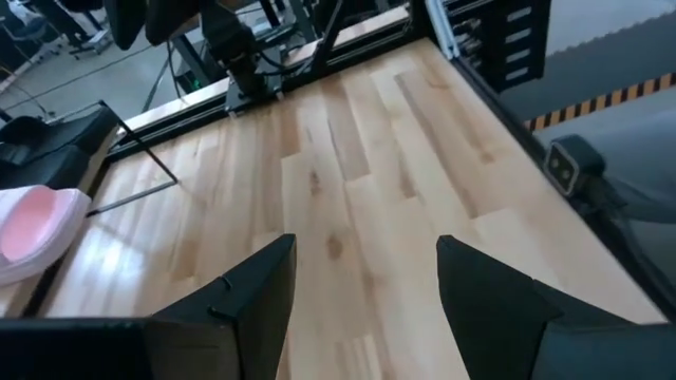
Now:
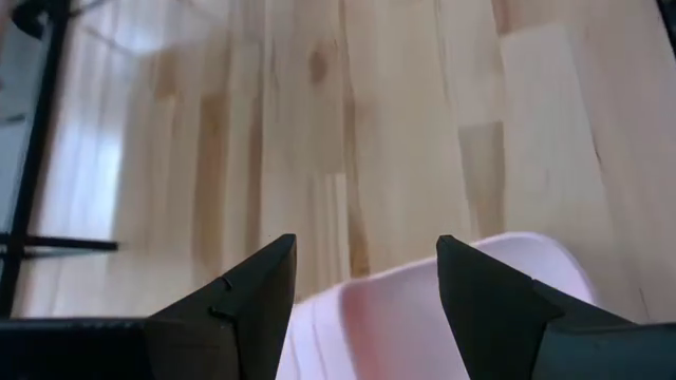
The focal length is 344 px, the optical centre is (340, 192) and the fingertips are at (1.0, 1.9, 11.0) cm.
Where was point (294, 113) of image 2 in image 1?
[316, 285]
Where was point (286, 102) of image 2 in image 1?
[308, 276]
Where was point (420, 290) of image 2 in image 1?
out of view
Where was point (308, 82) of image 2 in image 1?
[327, 258]
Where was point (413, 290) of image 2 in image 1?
out of view
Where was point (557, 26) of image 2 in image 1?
[508, 212]
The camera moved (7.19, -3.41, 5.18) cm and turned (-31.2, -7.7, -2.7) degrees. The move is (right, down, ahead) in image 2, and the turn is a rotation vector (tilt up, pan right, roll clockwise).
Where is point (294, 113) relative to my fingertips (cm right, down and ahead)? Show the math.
Same point in image 1: (316, 285)
Lens distortion: small
Without the rotation = (316, 285) rotated by (31.2, 7.7, 2.7) degrees = (364, 93)
Disparity in x = 364 - 294 = 70 px
Pixels from centre = 364 - 340 = 24 px
Depth = (focal length * move right - pixels from centre * move ahead) / disparity = (344 * 7.19 - 24 * 5.18) / 70 = (2473.36 - 124.32) / 70 = 2349.04 / 70 = 33.6 cm
Right of the camera = (x - centre x) * depth / focal length = (294 - 340) * 33.6 / 344 = -4.5 cm
Down from the camera = (y - centre y) * depth / focal length = (113 - 192) * 33.6 / 344 = -7.7 cm
From the fingertips = (right, down, depth) - fingertips = (-4.5, -7.7, 33.6) - (1.0, 1.9, 11.0) = (-5.5, -9.6, 22.6) cm
Between the fingers? no
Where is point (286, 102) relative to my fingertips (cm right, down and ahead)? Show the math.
Same point in image 1: (308, 276)
Lens distortion: small
Without the rotation = (308, 276) rotated by (31.2, 7.7, 2.7) degrees = (356, 83)
Disparity in x = 356 - 286 = 70 px
Pixels from centre = 356 - 340 = 16 px
Depth = (focal length * move right - pixels from centre * move ahead) / disparity = (344 * 7.19 - 16 * 5.18) / 70 = (2473.36 - 82.88) / 70 = 2390.48 / 70 = 34.1 cm
Right of the camera = (x - centre x) * depth / focal length = (286 - 340) * 34.1 / 344 = -5.4 cm
Down from the camera = (y - centre y) * depth / focal length = (102 - 192) * 34.1 / 344 = -8.9 cm
From the fingertips = (right, down, depth) - fingertips = (-5.4, -8.9, 34.1) - (1.0, 1.9, 11.0) = (-6.4, -10.8, 23.1) cm
Between the fingers? no
